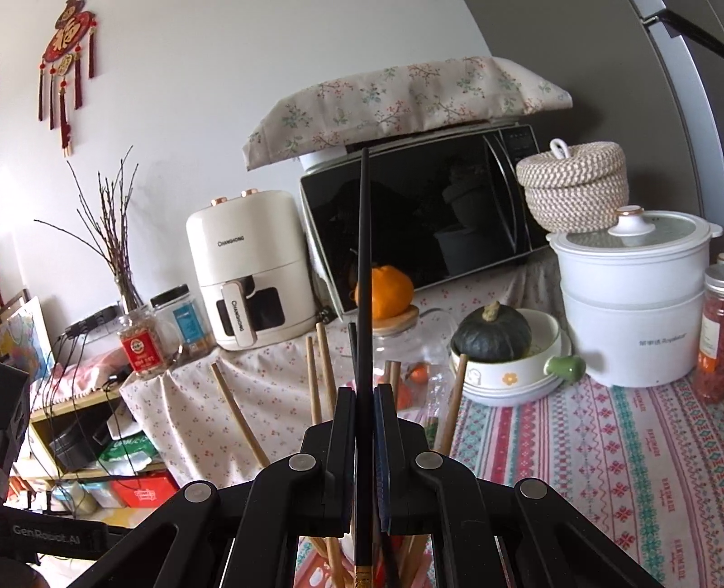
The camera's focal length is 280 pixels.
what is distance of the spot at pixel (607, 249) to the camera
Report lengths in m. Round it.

0.28

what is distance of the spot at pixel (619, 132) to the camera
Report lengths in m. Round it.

0.46

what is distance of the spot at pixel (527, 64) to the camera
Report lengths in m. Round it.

0.63

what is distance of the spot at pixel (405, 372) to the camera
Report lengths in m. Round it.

0.51

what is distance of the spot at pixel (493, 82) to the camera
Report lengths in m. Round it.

0.48

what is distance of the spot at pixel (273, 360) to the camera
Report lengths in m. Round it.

0.63

